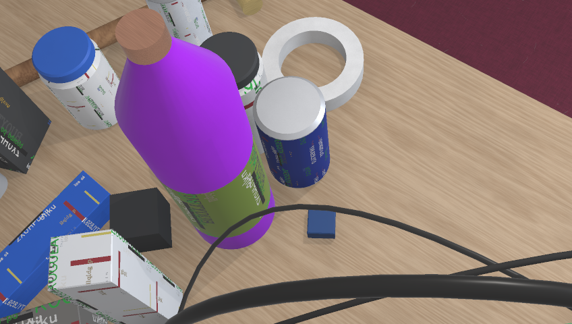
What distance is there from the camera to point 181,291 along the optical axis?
0.607 m

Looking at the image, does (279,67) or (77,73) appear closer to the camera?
(77,73)

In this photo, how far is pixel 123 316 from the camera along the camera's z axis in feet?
1.707

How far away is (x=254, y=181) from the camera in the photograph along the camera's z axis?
1.737 feet

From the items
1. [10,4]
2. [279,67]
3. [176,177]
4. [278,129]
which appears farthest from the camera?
[10,4]

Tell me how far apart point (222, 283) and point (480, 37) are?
3.922 ft

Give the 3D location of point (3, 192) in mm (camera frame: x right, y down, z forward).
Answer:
(-313, 34, 679)

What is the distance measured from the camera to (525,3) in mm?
1600

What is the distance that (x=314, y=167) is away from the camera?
608 millimetres

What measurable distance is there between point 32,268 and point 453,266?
41.2 cm

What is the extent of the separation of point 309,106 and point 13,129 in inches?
12.83

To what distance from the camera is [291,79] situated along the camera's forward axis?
560 millimetres

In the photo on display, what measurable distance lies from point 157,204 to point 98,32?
9.87 inches

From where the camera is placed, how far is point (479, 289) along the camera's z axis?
0.251m

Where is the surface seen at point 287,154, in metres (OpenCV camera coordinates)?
(0.001, -0.007, 0.568)

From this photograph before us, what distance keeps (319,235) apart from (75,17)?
0.425 meters

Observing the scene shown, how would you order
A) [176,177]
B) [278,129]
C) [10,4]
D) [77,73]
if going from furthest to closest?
[10,4], [77,73], [278,129], [176,177]

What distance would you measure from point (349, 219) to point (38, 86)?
40.6cm

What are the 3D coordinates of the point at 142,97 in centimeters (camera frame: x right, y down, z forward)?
(-9.2, -4.1, 39.2)

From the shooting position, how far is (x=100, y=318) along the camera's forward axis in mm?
589

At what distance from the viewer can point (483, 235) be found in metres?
0.606

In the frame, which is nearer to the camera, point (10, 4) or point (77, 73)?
point (77, 73)
